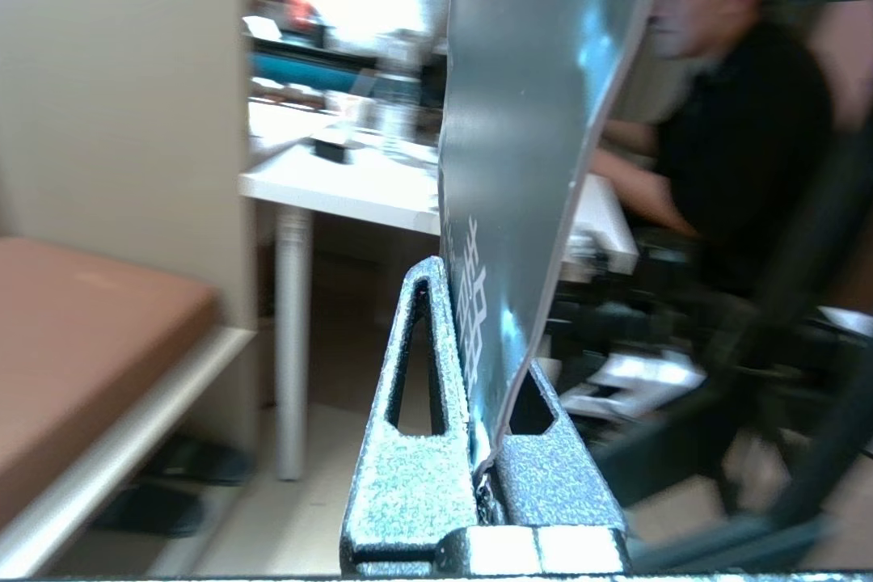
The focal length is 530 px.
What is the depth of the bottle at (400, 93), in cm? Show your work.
Actual size: about 8.8 cm
Edge pixels: (375, 93), (419, 93)
Apparent size = 419 - 375 = 44 px
Distance from the camera = focal length * actual size / apparent size = 530 * 8.8 / 44 = 106.0 cm
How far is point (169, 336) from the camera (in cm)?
81.5
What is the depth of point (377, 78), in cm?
111.3
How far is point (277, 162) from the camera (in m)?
0.904
